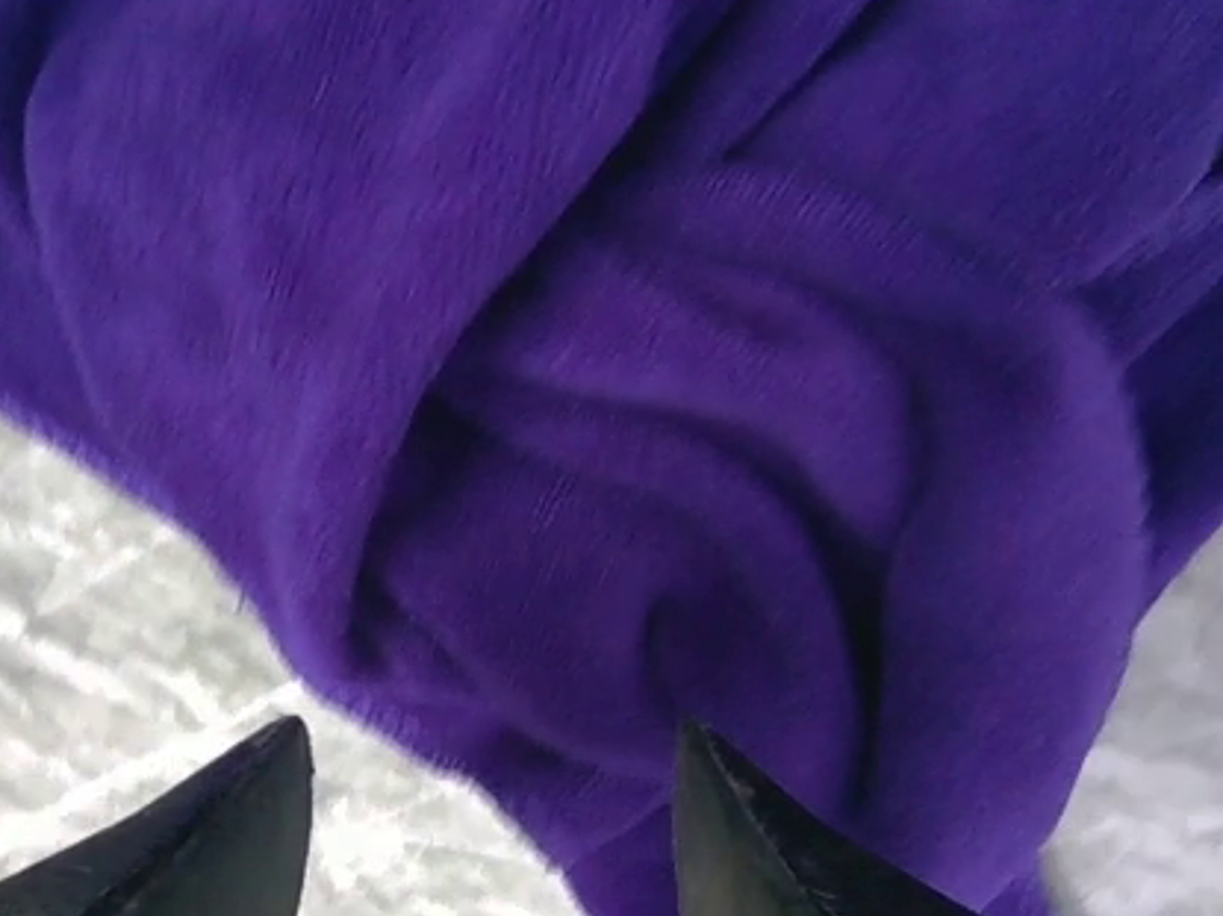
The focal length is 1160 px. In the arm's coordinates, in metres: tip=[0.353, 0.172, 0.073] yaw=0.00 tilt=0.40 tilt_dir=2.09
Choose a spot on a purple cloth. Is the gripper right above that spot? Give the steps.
Purple cloth: pixel (755, 322)
Where the gripper would land: (516, 678)
Error right in the image ≈ 0.028 m
Error up in the image ≈ 0.052 m
Image right, in the arm's axes = (cos(yaw), sin(yaw)) = (cos(0.00), sin(0.00)) = (1.000, 0.000)
Image up, in the arm's axes = (-sin(yaw), cos(yaw)) = (0.000, 1.000)
Move = error right × image right + error up × image up = 0.028 × (1.000, 0.000) + 0.052 × (0.000, 1.000) = (0.028, 0.052) m
Goal = tip + move = (0.353, 0.172) + (0.028, 0.052) = (0.381, 0.224) m
Length of the move = √(0.028² + 0.052²) = 0.059 m
Lined up (within 0.02 m)? 0.059 ≥ 0.02, so no
